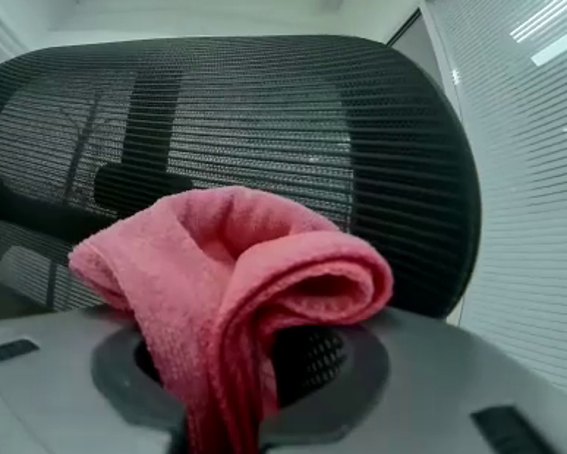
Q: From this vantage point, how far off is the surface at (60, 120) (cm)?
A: 10.0
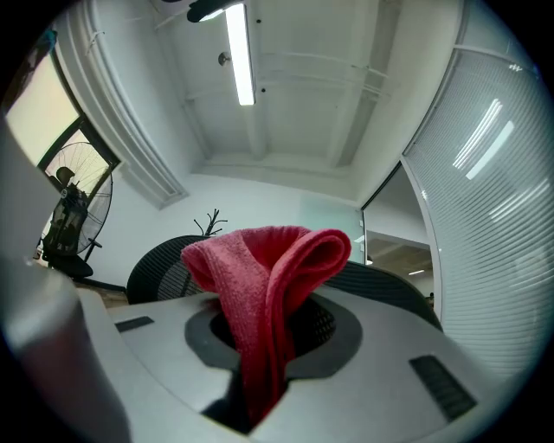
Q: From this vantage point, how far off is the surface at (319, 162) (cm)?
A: 240.4
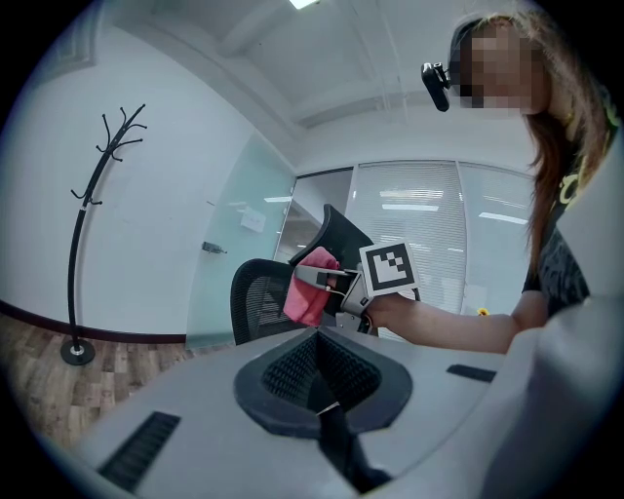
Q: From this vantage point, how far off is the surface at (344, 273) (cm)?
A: 20.8
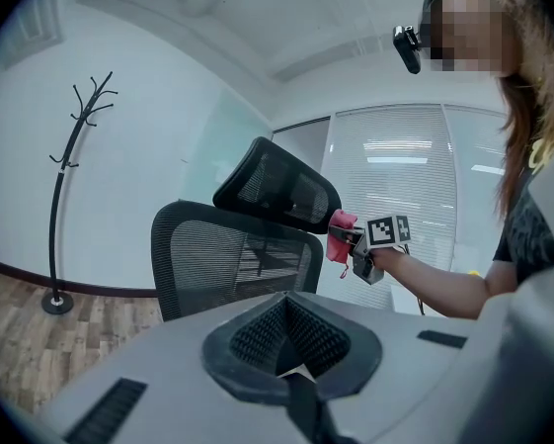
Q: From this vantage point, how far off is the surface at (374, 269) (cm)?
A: 30.4
